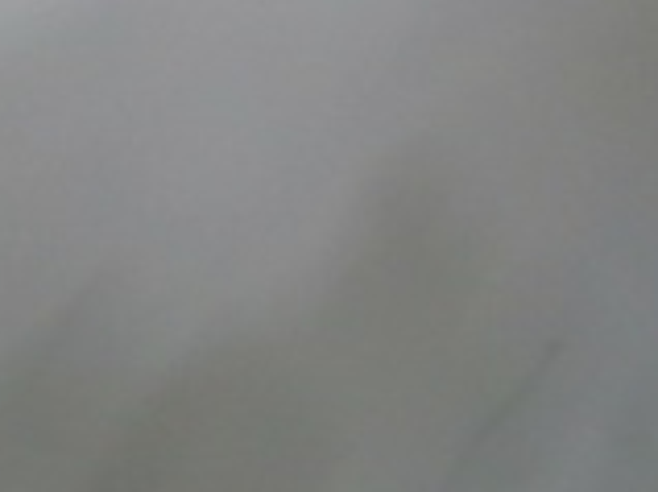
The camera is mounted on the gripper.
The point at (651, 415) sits 14.6 cm from the camera.
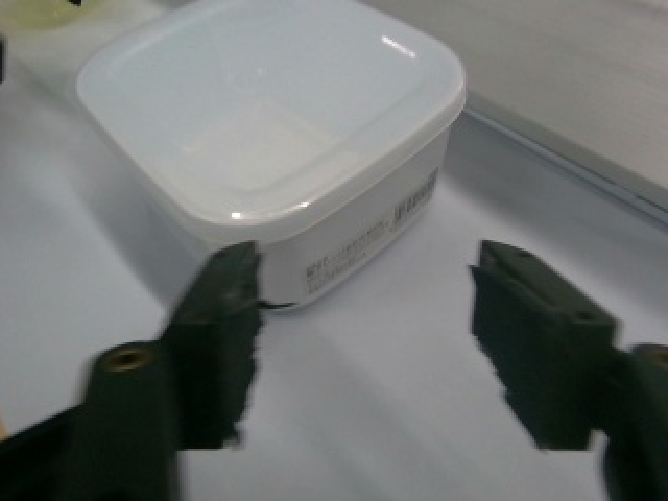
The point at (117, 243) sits 20.4 cm from the camera.
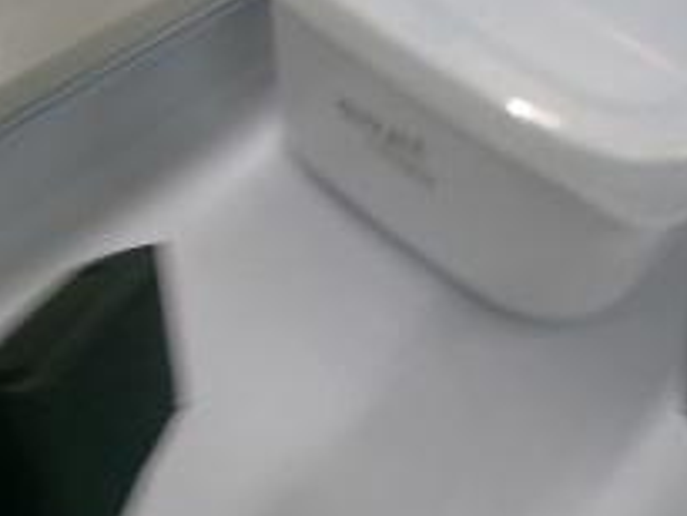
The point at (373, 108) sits 15.5 cm from the camera.
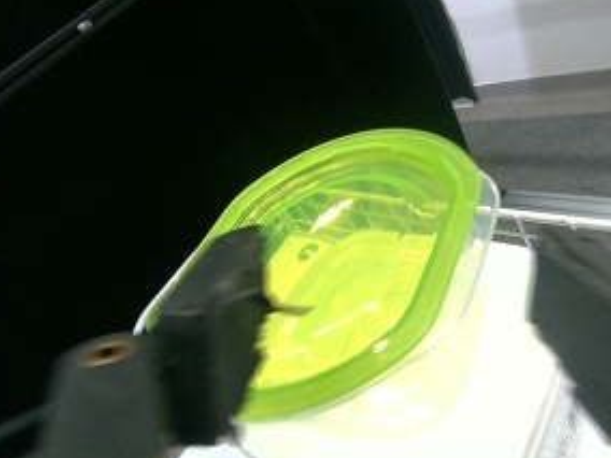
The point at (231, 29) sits 112.4 cm from the camera.
